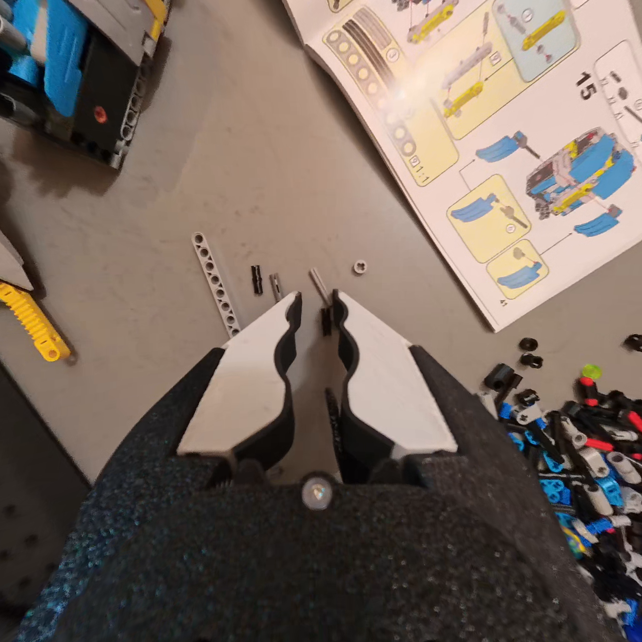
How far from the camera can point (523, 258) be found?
0.148m

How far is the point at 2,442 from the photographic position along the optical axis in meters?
0.158

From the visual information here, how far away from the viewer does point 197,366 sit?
8.6cm

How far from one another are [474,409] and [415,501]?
0.110ft

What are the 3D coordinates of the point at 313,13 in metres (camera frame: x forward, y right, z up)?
(0.134, -0.004, 0.153)

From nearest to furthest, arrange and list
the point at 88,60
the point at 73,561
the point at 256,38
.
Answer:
the point at 73,561 < the point at 88,60 < the point at 256,38

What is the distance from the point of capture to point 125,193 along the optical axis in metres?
0.156

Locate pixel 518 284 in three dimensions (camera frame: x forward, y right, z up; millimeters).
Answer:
(149, 109, 20)

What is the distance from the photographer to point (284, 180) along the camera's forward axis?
15.1 centimetres

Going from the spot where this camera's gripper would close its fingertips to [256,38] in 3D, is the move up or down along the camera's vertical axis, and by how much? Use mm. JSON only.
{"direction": "up", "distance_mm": 135}

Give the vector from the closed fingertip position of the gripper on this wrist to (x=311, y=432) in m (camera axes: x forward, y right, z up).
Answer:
(0.016, -0.005, -0.085)

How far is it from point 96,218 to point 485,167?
0.719 ft

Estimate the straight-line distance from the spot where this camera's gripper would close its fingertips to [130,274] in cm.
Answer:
11.4

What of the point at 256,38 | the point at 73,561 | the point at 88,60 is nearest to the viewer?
the point at 73,561

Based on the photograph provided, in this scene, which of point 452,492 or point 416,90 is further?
point 416,90

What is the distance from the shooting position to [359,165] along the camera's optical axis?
0.149m

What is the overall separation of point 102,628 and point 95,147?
184mm

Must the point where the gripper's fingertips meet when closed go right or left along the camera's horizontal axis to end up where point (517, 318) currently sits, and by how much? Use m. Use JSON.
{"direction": "right", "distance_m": 0.112}

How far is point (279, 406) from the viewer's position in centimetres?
7.3

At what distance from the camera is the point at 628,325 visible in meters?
0.151

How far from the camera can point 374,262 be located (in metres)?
0.155

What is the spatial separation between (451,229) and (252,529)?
0.157m

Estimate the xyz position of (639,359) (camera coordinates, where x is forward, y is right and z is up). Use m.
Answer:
(0.153, 0.181, -0.022)

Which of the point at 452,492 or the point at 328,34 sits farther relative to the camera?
the point at 328,34

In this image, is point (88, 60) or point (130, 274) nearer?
point (88, 60)

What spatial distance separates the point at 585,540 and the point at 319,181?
26.2 centimetres
